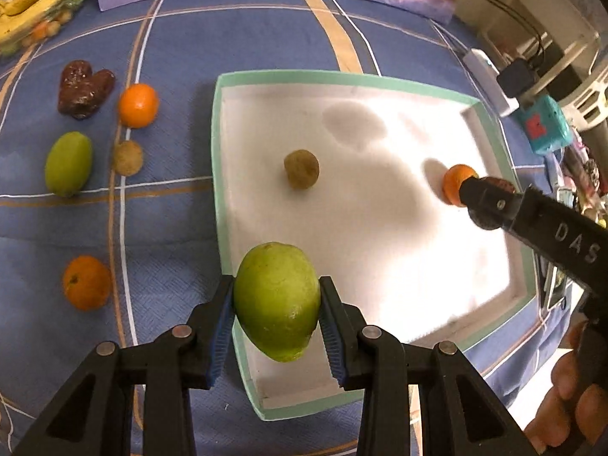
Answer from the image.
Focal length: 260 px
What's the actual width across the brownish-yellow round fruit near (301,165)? About 2.2cm
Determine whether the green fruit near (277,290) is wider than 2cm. Yes
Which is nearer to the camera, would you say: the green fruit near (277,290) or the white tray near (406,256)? The green fruit
